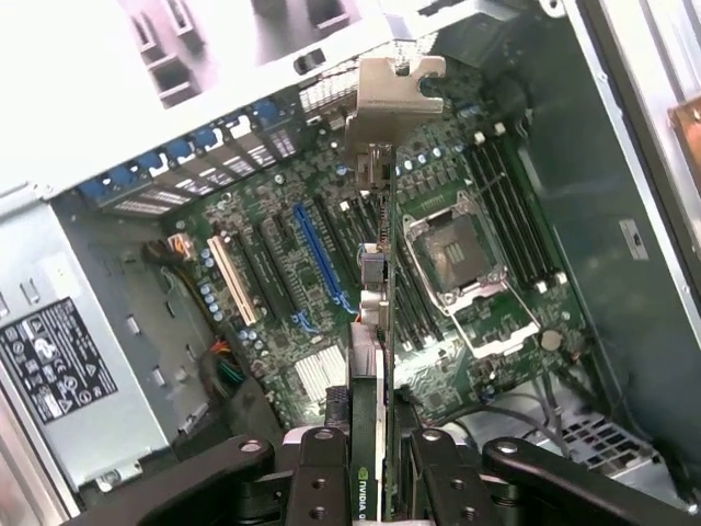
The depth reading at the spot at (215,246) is 15 in.
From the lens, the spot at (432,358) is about 16 in away.
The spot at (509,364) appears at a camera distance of 16 in.
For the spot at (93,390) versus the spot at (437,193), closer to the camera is the spot at (93,390).
